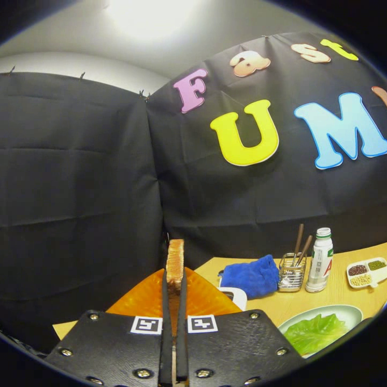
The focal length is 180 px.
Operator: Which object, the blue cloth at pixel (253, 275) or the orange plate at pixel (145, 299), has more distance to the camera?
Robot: blue cloth
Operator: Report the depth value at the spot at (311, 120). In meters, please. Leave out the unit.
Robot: 0.497
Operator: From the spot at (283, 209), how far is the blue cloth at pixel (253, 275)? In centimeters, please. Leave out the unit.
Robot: 32.4
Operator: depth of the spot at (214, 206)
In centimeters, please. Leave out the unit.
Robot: 82.8
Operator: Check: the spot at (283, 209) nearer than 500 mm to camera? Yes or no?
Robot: No
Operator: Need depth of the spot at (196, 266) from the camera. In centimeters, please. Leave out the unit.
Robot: 92.4
